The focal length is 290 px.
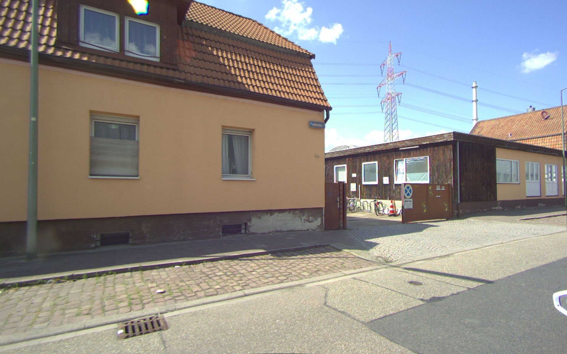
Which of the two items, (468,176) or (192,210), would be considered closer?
(192,210)

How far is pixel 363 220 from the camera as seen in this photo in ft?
41.8

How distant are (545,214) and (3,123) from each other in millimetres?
21517

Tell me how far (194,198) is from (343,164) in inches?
590

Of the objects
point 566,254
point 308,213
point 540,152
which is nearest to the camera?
point 566,254

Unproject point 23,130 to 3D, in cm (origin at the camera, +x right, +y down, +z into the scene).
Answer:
(-538, -96, 597)

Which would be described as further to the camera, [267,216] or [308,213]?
[308,213]

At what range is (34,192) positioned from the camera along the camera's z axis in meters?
6.03

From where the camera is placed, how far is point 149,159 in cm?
715

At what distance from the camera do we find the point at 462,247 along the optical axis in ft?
24.5

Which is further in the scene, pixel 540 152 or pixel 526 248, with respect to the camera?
pixel 540 152

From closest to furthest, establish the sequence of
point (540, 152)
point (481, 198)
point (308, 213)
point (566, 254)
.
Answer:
point (566, 254) → point (308, 213) → point (481, 198) → point (540, 152)

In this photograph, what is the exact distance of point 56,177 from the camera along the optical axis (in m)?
6.25

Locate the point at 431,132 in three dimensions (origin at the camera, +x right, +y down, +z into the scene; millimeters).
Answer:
(7585, -2364, 15167)

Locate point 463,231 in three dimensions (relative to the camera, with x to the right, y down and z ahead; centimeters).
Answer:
(603, 170, 985)

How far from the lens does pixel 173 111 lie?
747 cm

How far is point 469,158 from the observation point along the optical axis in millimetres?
15449

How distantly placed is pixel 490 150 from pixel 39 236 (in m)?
20.0

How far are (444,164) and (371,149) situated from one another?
4937 mm

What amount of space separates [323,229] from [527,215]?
37.0ft

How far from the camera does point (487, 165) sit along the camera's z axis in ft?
53.9

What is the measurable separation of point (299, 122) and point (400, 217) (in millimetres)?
6553

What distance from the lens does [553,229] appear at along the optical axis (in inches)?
416
